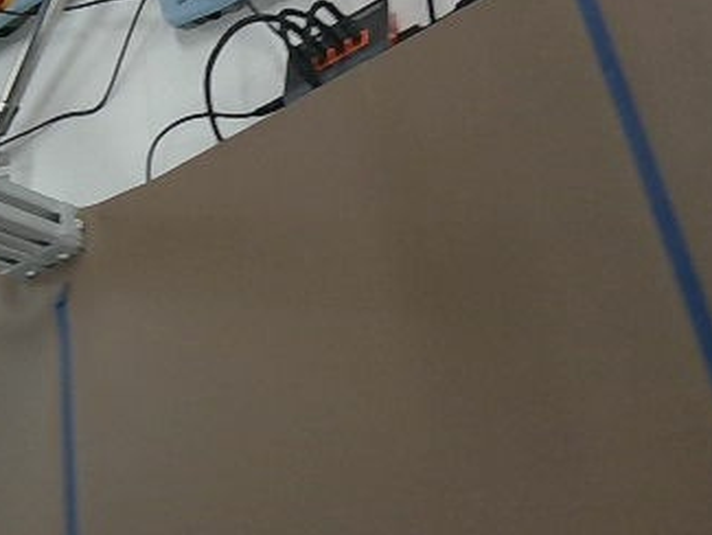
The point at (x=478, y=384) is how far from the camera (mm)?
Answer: 520
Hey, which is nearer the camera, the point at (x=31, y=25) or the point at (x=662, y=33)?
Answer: point at (x=662, y=33)
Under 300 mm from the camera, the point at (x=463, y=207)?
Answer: no
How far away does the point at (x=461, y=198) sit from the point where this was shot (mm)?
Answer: 550
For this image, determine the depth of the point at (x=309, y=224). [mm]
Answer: 601
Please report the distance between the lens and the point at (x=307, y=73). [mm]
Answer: 667
